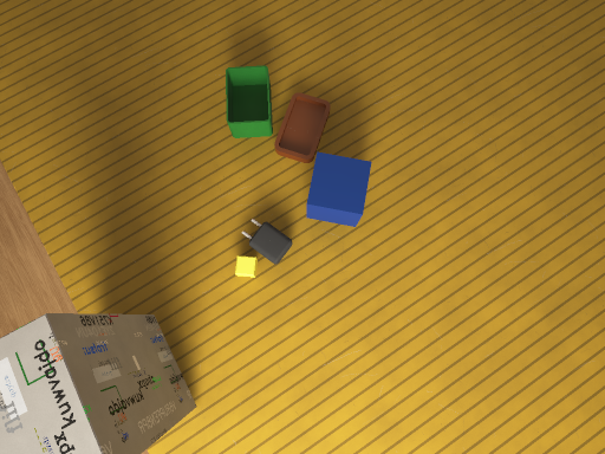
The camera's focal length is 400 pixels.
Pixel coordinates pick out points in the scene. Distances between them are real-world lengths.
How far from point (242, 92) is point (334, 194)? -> 21.3 centimetres
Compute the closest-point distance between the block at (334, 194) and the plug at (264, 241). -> 3.6 centimetres
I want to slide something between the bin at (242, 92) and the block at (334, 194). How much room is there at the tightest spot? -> 7.8 centimetres
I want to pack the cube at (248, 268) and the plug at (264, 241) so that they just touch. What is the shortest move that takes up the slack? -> 0.7 centimetres
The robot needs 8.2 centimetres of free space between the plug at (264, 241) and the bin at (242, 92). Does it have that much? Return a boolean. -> true
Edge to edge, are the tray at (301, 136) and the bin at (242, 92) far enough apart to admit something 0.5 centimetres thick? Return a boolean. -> true
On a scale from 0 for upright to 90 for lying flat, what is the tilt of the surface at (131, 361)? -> 0 deg
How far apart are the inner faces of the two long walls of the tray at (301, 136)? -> 4.3 centimetres
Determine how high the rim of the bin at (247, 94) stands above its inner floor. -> 3.9 centimetres
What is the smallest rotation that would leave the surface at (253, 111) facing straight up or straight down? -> 0 deg
